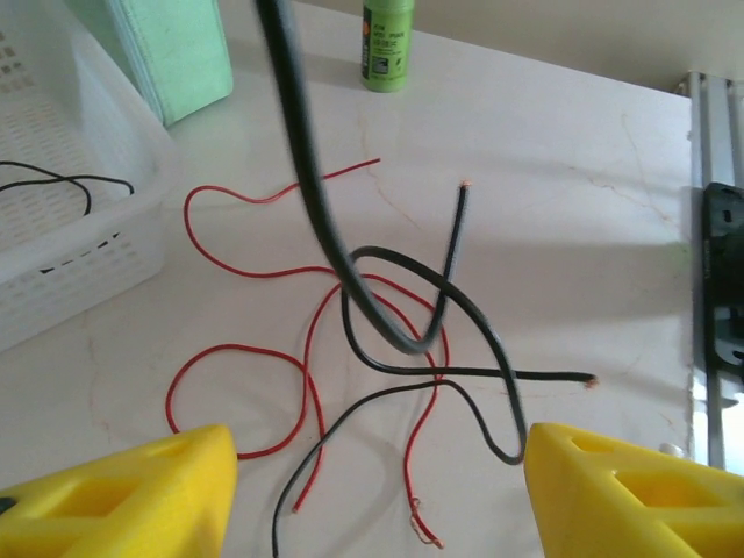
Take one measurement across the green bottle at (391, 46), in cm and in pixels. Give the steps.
Real size ≈ 4.9 cm
Opposite edges: (362, 46), (409, 46)
Size in pixels = 409 − 362 = 47 px
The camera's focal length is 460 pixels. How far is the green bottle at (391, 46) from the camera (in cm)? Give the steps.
Depth = focal length × real size ÷ size in pixels = 460 × 4.9 ÷ 47 = 48.0 cm
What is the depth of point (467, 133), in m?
0.46
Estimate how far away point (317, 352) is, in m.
0.32
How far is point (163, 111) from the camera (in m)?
0.41
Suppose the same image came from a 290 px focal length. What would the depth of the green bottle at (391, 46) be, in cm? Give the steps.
Depth = focal length × real size ÷ size in pixels = 290 × 4.9 ÷ 47 = 30.2 cm
